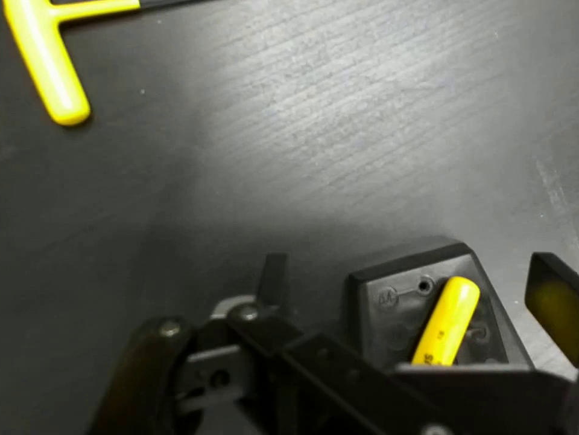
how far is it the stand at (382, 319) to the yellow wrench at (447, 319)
2.6 centimetres
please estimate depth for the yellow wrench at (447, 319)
17.0 centimetres
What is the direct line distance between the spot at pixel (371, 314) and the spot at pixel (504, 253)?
7.4 centimetres
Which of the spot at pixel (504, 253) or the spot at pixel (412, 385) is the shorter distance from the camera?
the spot at pixel (412, 385)
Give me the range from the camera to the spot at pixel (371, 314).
18.1 centimetres
